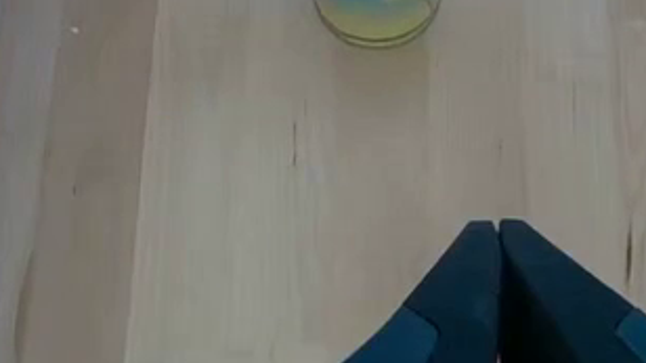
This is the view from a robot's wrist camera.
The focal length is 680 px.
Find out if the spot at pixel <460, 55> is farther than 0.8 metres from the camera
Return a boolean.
false
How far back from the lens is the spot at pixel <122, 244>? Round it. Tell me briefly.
0.35 metres, roughly.
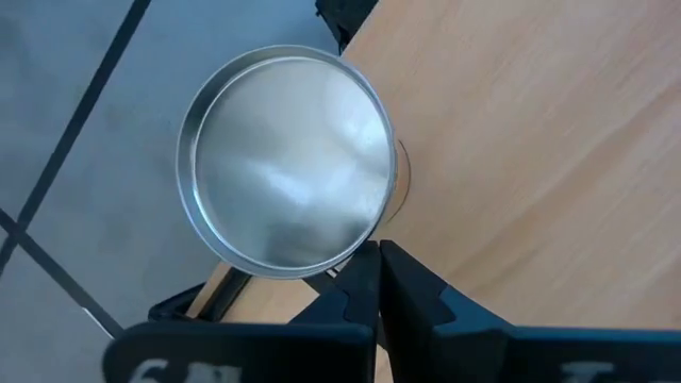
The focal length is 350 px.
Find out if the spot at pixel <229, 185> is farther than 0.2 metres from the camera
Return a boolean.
false
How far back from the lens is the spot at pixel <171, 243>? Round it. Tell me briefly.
1.43 metres, roughly.
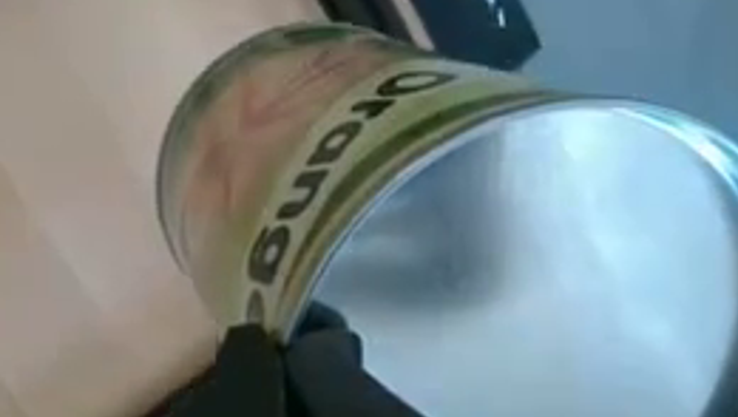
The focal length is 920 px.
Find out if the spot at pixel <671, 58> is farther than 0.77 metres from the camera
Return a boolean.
true
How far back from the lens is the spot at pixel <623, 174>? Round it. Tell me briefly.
0.14 metres, roughly.
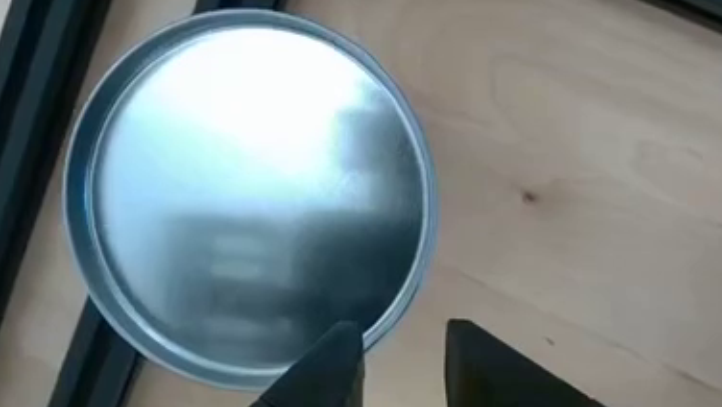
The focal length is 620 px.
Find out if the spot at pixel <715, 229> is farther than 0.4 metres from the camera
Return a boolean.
false
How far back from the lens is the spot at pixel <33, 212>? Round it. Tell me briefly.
0.21 metres, roughly.
